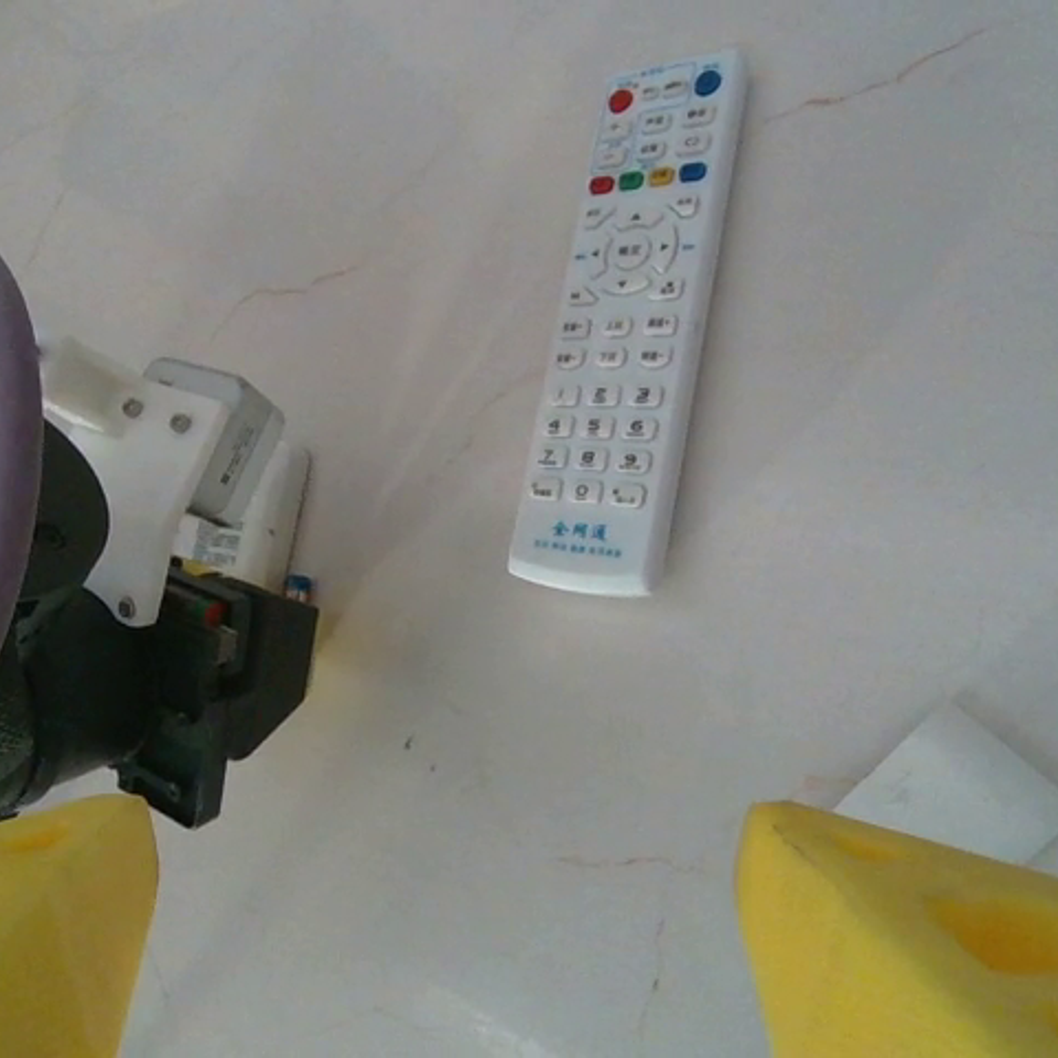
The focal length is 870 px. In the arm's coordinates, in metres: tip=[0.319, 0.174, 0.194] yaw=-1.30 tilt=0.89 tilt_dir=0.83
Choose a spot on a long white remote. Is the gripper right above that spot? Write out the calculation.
Long white remote: at (631, 331)
Going straight down, the gripper lands at: (797, 787)
Offset right in the image ≈ -0.032 m
Offset up in the image ≈ 0.136 m
Image right, in the arm's axes = (cos(yaw), sin(yaw)) = (cos(-1.30), sin(-1.30)) = (0.267, -0.964)
Image up, in the arm's axes = (-sin(yaw), cos(yaw)) = (0.964, 0.267)
Move = offset right × image right + offset up × image up = -0.032 × (0.267, -0.964) + 0.136 × (0.964, 0.267) = (0.123, 0.067) m
Goal = tip + move = (0.319, 0.174) + (0.123, 0.067) = (0.442, 0.241) m
Length of the move = √(0.123² + 0.067²) = 0.140 m
Lined up (within 0.02 m)? 0.140 ≥ 0.02, so no
